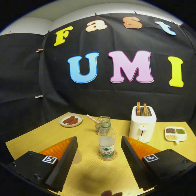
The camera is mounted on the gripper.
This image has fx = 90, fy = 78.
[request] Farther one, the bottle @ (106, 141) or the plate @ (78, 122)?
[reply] The plate
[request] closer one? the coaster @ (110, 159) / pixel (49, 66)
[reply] The coaster @ (110, 159)
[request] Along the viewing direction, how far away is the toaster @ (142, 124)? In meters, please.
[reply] 0.33 m
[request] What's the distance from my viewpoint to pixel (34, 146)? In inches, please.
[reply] 14 in
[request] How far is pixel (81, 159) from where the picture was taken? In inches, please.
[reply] 12 in
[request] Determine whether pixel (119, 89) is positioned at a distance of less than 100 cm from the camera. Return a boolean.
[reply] True
